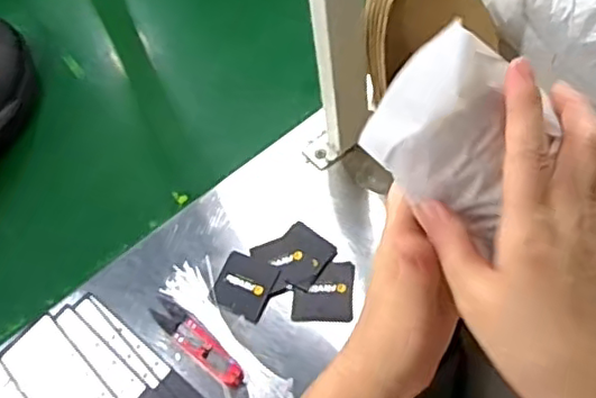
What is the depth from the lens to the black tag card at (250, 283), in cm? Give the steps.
Edges: (260, 259), (234, 315)
Physical size across the line of sight ≈ 5.4 cm
Size in pixels = √((260 − 234)² + (315 − 259)²) = 62 px
Focal length ≈ 650 px
Distance = focal length × physical size / size in pixels = 650 × 5.4 / 62 = 56.6 cm
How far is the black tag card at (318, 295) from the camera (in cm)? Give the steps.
Edges: (293, 290), (353, 290)
Physical size across the line of sight ≈ 5.2 cm
Size in pixels = 353 − 293 = 60 px
Distance = focal length × physical size / size in pixels = 650 × 5.2 / 60 = 56.3 cm
